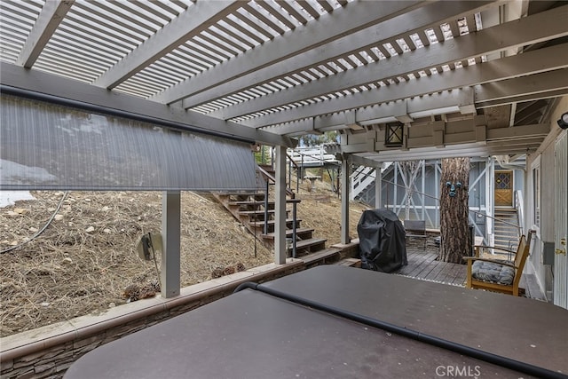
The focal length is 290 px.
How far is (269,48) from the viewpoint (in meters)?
2.10

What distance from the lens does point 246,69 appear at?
2271 millimetres

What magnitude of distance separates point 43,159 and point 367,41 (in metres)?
2.45

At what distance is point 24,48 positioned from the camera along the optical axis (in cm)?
200

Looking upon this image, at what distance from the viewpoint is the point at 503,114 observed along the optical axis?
404cm

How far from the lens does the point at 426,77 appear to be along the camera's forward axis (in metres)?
2.68

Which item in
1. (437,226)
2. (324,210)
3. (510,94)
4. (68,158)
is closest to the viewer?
(68,158)

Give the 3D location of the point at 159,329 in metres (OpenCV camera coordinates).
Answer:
(-0.57, 0.64, 1.31)

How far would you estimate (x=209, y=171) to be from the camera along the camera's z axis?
126 inches

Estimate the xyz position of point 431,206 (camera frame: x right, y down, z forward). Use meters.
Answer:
(5.63, 0.64, 10.96)

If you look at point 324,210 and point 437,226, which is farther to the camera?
point 437,226

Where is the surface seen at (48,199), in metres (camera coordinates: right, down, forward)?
(-3.31, 0.14, 4.04)

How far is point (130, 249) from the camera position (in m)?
3.80

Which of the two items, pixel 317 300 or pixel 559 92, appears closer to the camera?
pixel 317 300

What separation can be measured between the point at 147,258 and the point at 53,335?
99 cm

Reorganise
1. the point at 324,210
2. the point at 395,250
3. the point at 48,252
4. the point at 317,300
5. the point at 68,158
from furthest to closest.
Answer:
the point at 324,210
the point at 395,250
the point at 48,252
the point at 68,158
the point at 317,300

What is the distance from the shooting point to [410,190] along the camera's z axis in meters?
10.3

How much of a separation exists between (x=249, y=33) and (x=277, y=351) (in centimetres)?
194

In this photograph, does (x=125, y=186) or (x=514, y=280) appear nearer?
(x=125, y=186)

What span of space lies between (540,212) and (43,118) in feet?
20.1

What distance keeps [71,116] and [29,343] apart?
176 centimetres

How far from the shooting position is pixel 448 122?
482 centimetres

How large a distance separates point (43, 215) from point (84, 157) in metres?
2.11
